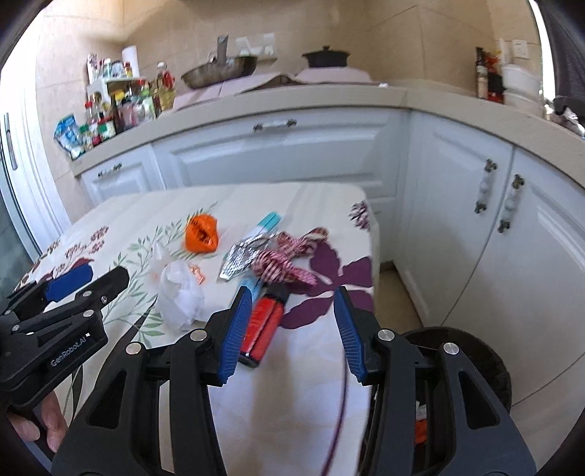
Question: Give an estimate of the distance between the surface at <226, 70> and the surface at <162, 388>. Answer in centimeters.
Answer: 85.6 cm

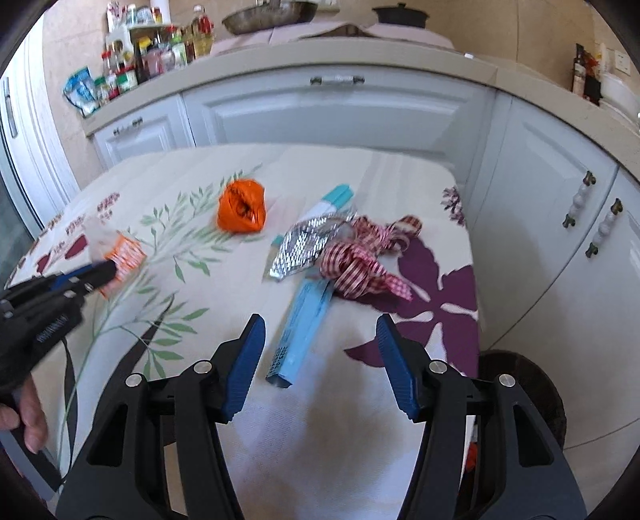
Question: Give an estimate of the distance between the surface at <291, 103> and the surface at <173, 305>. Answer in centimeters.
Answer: 51.8 cm

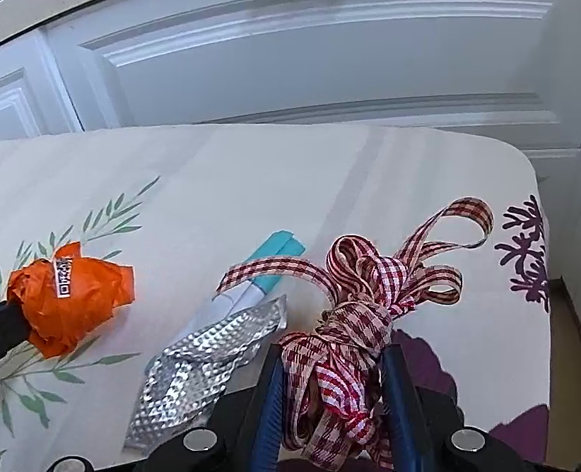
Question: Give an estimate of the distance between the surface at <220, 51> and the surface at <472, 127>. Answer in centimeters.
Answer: 36.1 cm

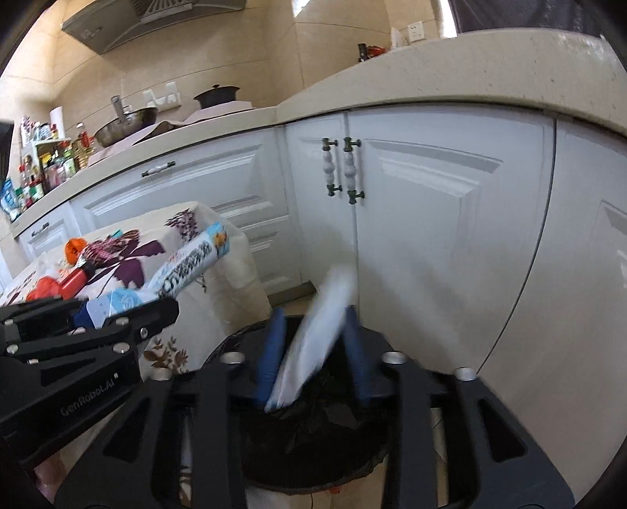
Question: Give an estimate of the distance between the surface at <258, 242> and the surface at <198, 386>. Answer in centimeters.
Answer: 80.6 cm

